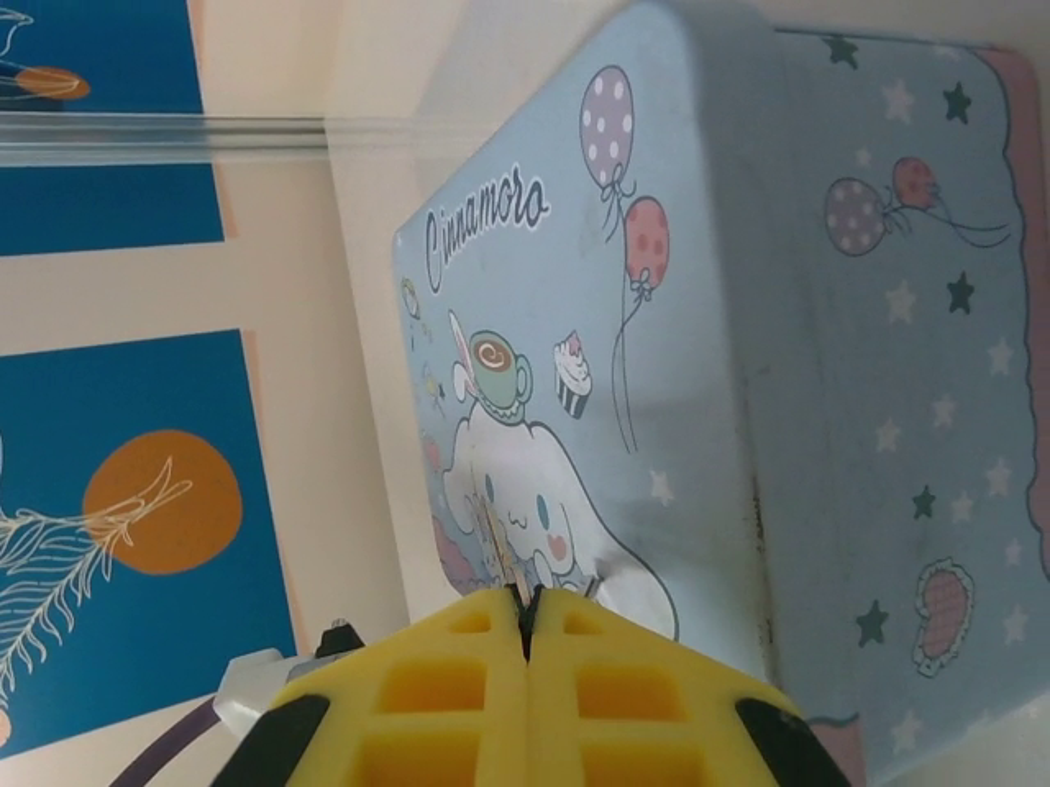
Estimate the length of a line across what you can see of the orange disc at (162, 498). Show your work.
Actual span ≈ 16.1 cm
Opposite edges: (124, 444), (206, 560)
Span in pixels = √((206 − 124)² + (560 − 444)²) = 142 px
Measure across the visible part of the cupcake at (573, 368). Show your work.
Actual span ≈ 1.7 cm
Opposite edges: (571, 333), (576, 417)
Span in pixels = √((576 − 571)² + (417 − 333)²) = 84 px
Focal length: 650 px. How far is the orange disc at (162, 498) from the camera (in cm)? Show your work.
Distance = focal length × actual span / span in pixels = 650 × 16.1 / 142 = 73.7 cm
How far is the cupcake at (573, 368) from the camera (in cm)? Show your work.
Distance = focal length × actual span / span in pixels = 650 × 1.7 / 84 = 13.2 cm
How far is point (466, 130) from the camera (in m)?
0.352
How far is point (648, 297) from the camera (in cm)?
10.6
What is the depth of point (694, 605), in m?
0.103
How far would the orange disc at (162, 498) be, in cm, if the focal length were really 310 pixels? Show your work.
Distance = focal length × actual span / span in pixels = 310 × 16.1 / 142 = 35.1 cm
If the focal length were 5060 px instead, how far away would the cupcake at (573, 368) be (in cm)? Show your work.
Distance = focal length × actual span / span in pixels = 5060 × 1.7 / 84 = 102.4 cm
